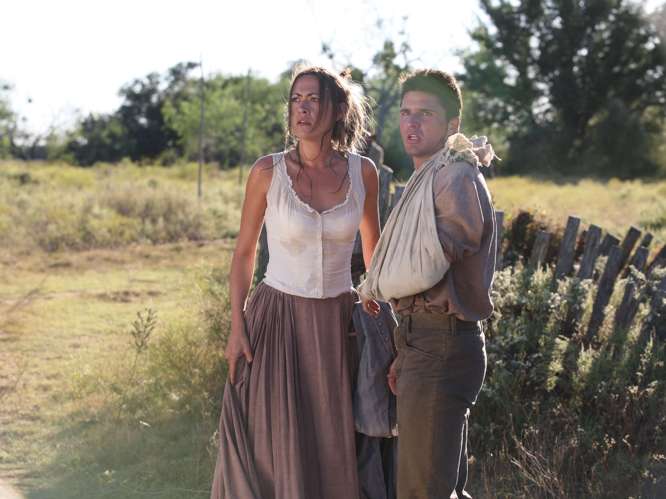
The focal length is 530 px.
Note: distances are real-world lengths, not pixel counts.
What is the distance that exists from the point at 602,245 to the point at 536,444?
1.98 m

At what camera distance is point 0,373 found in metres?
4.95

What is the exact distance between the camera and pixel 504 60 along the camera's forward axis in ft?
111

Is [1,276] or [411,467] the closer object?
[411,467]

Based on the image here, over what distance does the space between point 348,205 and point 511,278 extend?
179cm

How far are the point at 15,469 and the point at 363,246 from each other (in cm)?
271

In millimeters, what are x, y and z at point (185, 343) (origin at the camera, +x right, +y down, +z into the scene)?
(-1206, 767, 4284)

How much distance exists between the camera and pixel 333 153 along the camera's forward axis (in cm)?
247

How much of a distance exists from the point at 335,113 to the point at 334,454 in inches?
57.7

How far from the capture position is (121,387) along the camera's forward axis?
4.10 m

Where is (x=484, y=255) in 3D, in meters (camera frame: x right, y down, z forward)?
(0.51, 0.02, 1.76)

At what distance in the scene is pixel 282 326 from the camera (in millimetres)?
2298

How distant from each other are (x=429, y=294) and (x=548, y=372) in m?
1.85

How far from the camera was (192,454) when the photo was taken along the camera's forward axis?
338 centimetres

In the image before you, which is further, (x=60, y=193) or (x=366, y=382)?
(x=60, y=193)

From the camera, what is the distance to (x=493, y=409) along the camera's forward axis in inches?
130

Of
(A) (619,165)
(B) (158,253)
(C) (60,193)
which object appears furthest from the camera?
(A) (619,165)

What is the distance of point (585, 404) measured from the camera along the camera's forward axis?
127 inches

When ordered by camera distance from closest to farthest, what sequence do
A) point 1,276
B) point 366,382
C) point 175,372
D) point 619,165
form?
point 366,382
point 175,372
point 1,276
point 619,165

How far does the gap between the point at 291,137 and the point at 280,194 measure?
388 millimetres

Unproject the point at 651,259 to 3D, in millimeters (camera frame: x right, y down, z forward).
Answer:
(2914, 93, 4849)

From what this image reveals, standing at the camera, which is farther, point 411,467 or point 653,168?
point 653,168

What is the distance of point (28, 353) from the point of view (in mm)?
5469
